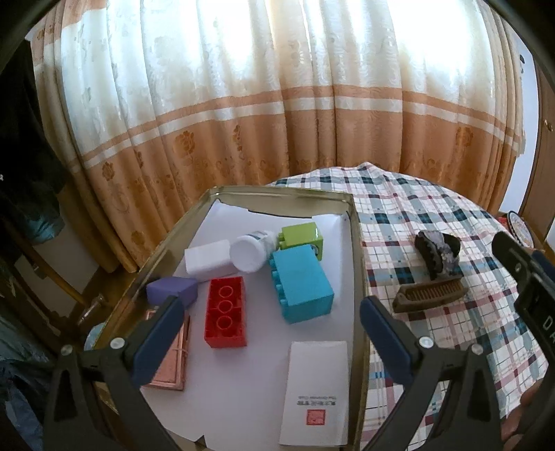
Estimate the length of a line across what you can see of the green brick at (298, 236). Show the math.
Physical size: about 4.5 cm
Endpoints: (281, 231), (322, 243)
Size in pixels = sqrt((322 - 281)^2 + (243 - 231)^2) = 43 px
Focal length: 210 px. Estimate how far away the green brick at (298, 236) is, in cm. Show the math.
Distance from the camera = focal length * physical size / size in pixels = 210 * 4.5 / 43 = 22.0 cm
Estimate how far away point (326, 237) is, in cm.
25.1
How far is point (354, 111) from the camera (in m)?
0.440
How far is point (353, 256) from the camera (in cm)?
21.1
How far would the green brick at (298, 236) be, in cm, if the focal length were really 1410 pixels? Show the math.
Distance from the camera = focal length * physical size / size in pixels = 1410 * 4.5 / 43 = 147.6 cm
